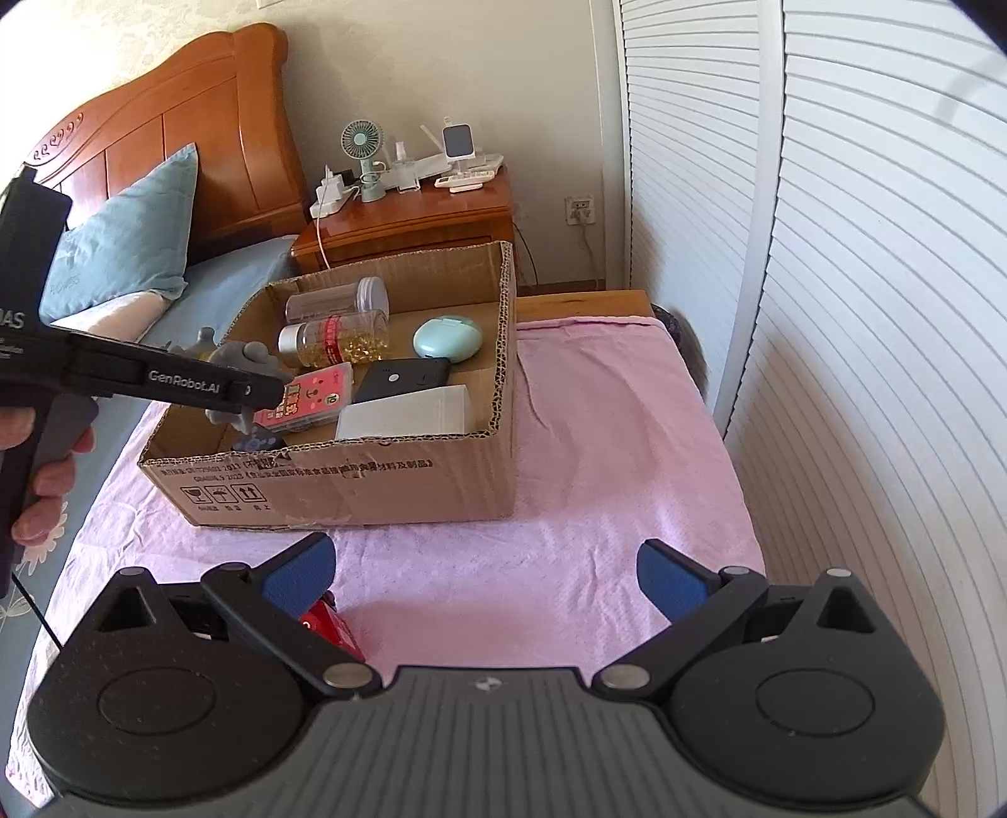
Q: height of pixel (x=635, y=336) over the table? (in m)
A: Measured up from the table, pixel (x=635, y=336) is at 0.000 meters.
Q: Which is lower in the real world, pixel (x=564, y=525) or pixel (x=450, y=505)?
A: The one that's lower is pixel (x=564, y=525).
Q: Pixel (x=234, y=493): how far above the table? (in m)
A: Measured up from the table, pixel (x=234, y=493) is at 0.045 meters.
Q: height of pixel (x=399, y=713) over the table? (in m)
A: Relative to the table, the height of pixel (x=399, y=713) is 0.184 meters.
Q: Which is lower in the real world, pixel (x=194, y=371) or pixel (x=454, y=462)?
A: Of pixel (x=194, y=371) and pixel (x=454, y=462), pixel (x=454, y=462) is lower.
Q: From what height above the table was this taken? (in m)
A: The camera is 0.241 meters above the table.
